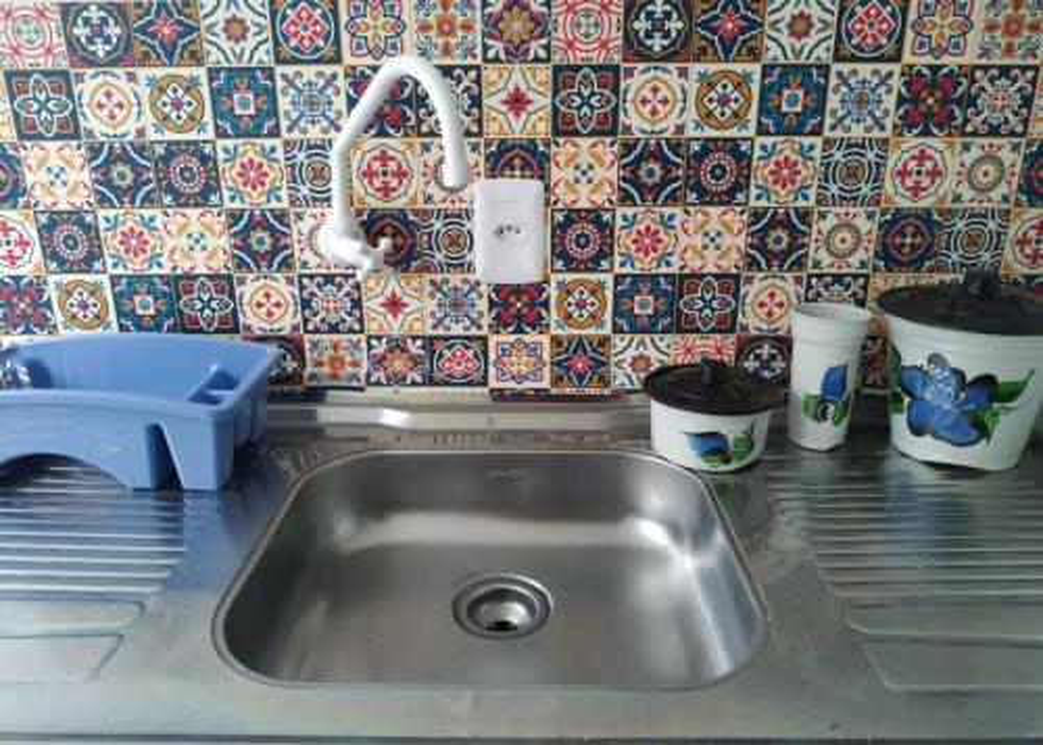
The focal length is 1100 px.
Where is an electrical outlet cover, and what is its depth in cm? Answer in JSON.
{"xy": [510, 230], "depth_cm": 117.5}
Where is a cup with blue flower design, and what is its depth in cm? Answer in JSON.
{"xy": [825, 372], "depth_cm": 112.8}
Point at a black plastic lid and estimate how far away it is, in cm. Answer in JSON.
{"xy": [710, 389], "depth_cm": 111.1}
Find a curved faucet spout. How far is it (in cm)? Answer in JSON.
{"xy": [453, 167], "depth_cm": 103.5}
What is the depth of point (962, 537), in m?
1.019
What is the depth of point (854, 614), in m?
0.911
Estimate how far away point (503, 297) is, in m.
1.208
